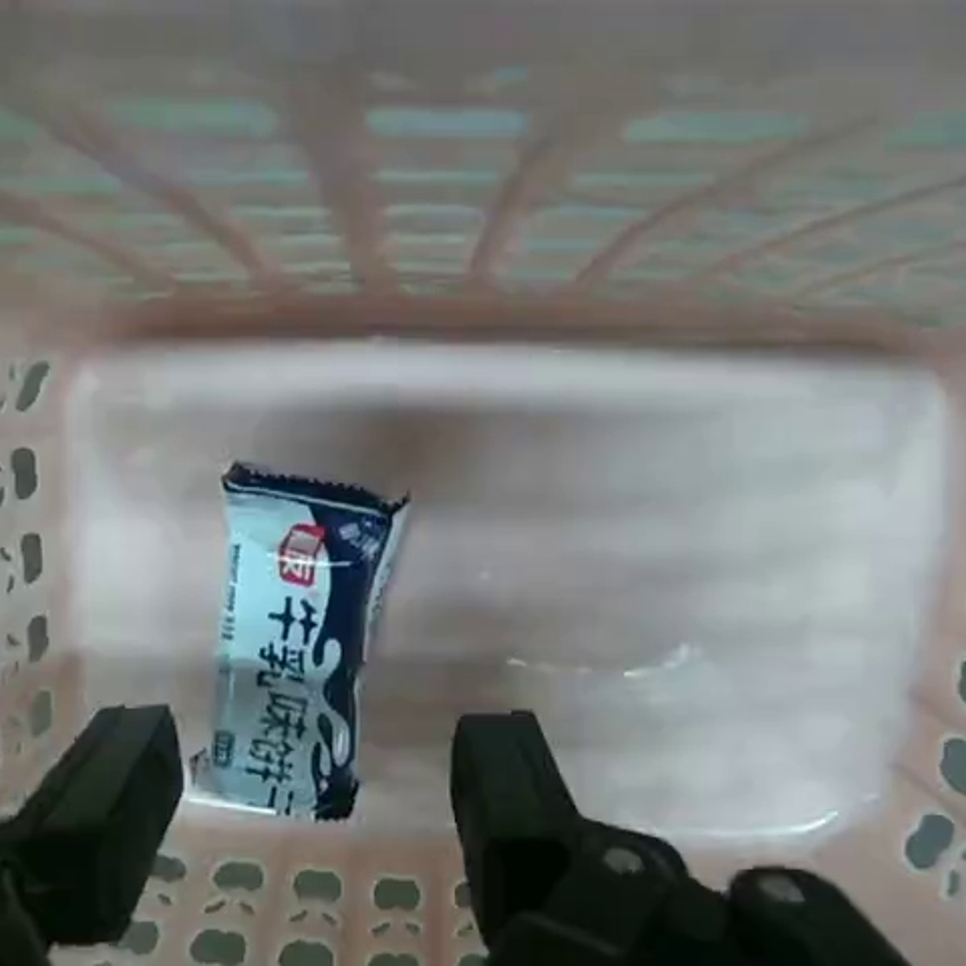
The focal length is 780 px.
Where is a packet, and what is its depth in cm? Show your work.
Location: (300, 645)
Endpoints: (259, 807), (316, 482)
Size in the image = sqrt((316 - 259)**2 + (807 - 482)**2) = 330 px
Actual size ~ 8.8 cm
Depth = focal length * actual size / size in the image = 780 * 8.8 / 330 = 20.8 cm
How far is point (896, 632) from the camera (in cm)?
21.0
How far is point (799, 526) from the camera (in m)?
0.209
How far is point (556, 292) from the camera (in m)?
0.171
